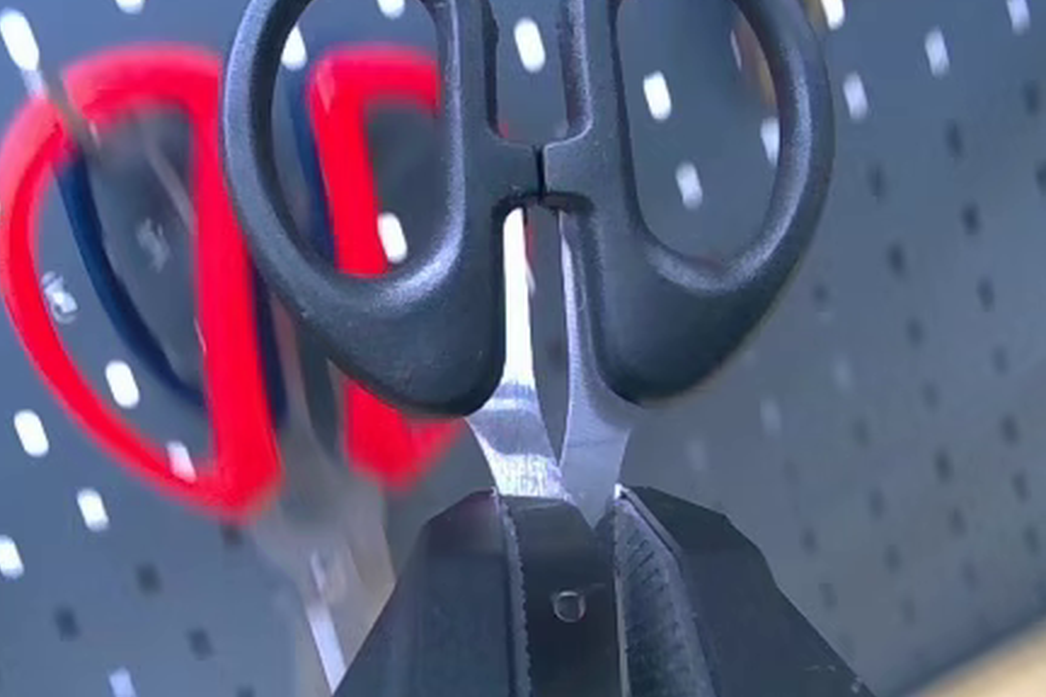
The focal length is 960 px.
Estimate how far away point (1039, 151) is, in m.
0.246
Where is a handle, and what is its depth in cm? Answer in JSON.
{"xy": [669, 313], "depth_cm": 8.7}
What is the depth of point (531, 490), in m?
0.097
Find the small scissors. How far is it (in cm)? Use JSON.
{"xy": [485, 676], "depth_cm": 6.8}
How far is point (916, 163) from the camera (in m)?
0.238
